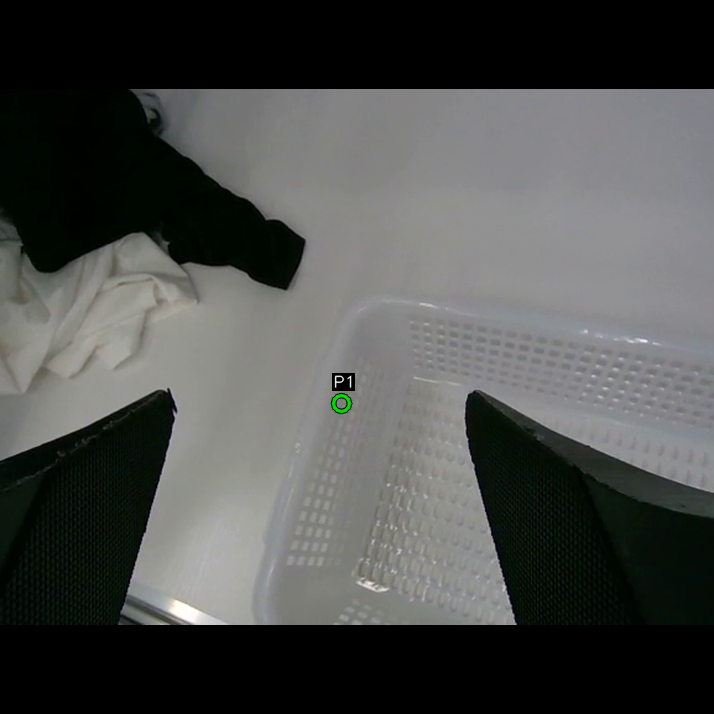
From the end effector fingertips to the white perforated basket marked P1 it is 23 cm.
